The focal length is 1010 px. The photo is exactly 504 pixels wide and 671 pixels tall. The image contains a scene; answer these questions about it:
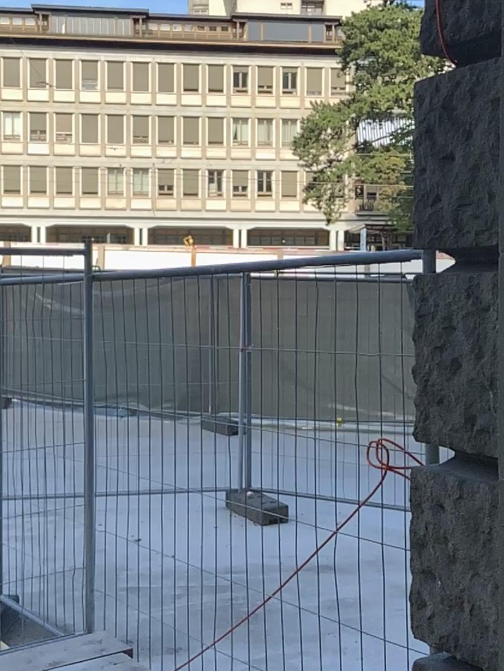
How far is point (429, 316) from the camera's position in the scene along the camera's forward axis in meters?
2.59

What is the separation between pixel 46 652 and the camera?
14.9ft

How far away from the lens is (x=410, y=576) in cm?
268

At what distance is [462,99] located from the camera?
7.78 ft

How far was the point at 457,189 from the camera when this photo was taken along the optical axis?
2.43 m
